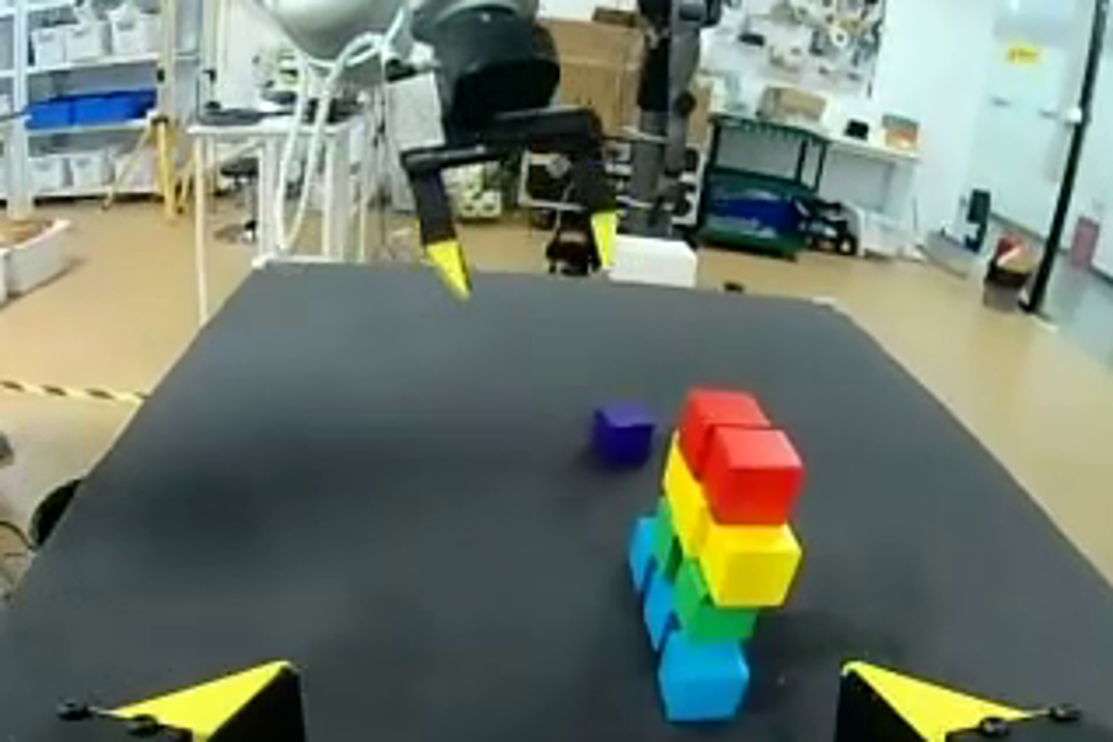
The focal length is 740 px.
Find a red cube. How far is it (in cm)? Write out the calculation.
Pixel: (757, 474)
Opposite edges: (752, 428), (752, 526)
Apparent size = 526 - 428 = 98 px
Physical size ≈ 3.9 cm
Distance from the camera = focal length × physical size / apparent size = 740 × 3.9 / 98 = 29.4 cm
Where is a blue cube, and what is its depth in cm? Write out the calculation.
Pixel: (701, 670)
Opposite edges: (659, 677), (747, 677)
Apparent size = 747 - 659 = 88 px
Physical size ≈ 3.7 cm
Distance from the camera = focal length × physical size / apparent size = 740 × 3.7 / 88 = 31.1 cm
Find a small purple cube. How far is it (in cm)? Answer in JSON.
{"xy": [624, 432], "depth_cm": 48.1}
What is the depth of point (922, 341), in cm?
317.8
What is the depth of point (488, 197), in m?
3.860
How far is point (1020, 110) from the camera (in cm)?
393.1
